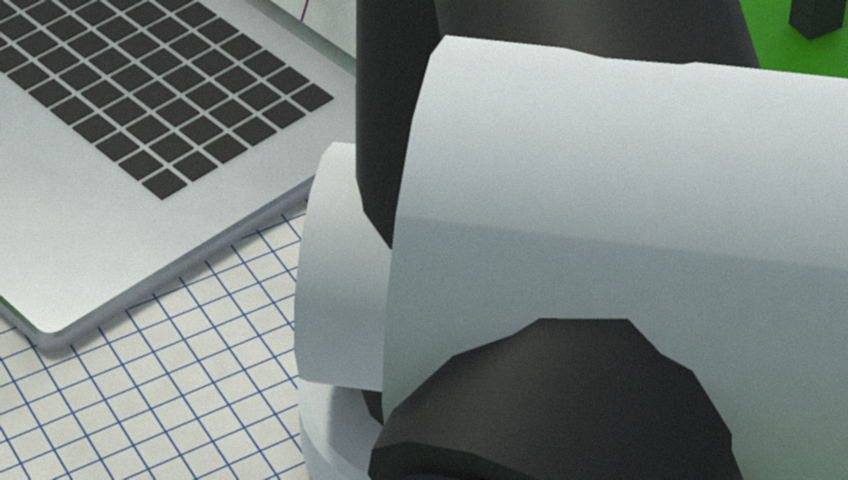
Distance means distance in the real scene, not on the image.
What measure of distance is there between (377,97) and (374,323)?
0.300 feet

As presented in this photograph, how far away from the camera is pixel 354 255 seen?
0.762 m

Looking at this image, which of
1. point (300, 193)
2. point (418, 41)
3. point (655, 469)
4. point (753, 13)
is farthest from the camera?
point (753, 13)

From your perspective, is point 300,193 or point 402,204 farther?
point 300,193

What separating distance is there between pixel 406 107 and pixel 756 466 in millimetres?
321

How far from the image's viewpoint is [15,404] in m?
0.888

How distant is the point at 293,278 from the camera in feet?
3.098

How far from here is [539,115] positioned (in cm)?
42.5

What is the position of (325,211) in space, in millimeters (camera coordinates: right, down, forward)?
(-38, -11, 769)

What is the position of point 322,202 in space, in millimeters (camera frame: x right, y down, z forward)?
(-39, -14, 770)

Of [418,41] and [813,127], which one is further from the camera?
[418,41]

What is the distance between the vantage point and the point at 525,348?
41.1 cm

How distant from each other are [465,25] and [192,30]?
0.594 m

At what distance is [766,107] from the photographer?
426 millimetres

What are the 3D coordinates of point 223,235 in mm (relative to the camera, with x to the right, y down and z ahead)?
(-95, -2, 950)

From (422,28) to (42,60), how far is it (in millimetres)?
397

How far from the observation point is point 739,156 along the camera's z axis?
415 millimetres

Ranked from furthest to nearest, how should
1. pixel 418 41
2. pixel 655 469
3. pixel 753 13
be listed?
1. pixel 753 13
2. pixel 418 41
3. pixel 655 469

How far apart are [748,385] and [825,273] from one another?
0.028 meters

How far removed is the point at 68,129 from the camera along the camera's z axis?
1.004 meters

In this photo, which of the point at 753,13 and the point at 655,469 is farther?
the point at 753,13

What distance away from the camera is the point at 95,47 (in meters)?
1.049

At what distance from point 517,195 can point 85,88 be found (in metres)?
0.645
